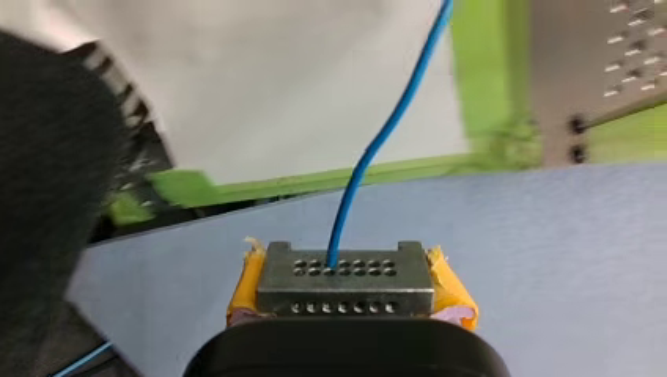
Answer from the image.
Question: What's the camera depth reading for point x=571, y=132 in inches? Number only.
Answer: 13.1

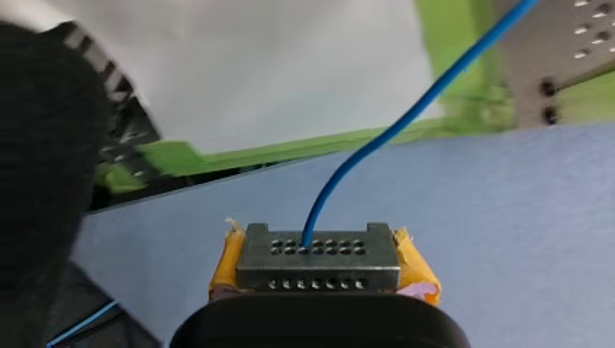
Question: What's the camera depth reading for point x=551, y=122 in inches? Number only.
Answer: 13.0

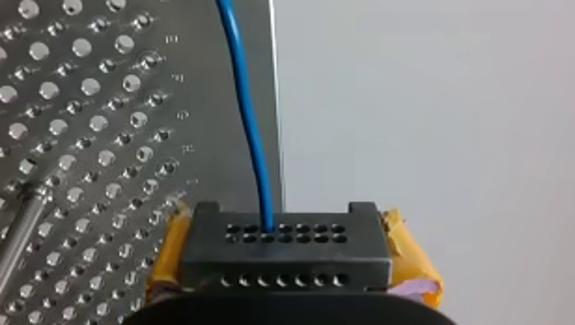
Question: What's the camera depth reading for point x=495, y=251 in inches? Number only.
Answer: 46.0

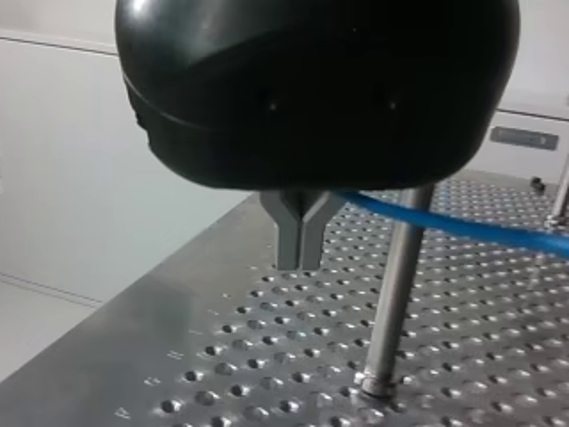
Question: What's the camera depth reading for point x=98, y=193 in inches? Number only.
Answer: 53.7

